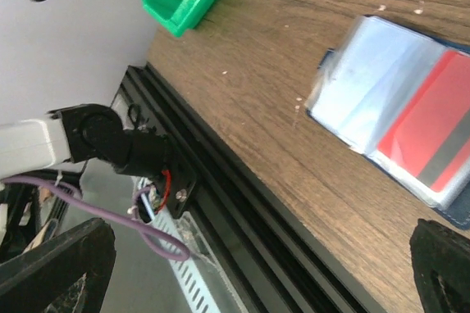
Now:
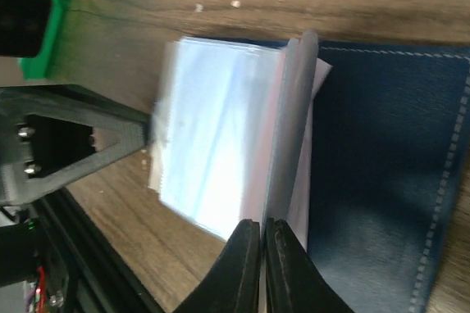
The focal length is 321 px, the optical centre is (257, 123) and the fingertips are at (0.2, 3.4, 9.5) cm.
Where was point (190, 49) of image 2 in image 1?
[377, 25]
